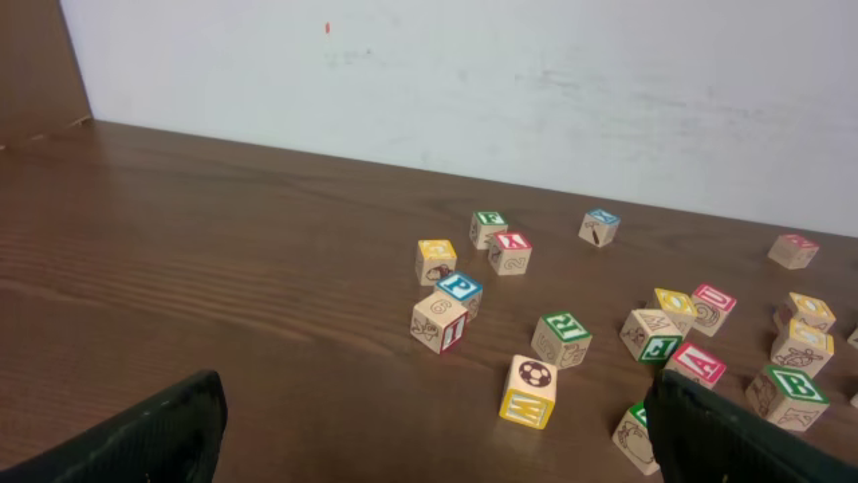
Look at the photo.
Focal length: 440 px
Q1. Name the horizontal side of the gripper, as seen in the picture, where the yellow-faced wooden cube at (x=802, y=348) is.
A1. right

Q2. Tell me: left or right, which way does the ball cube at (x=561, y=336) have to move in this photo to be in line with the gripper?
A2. left

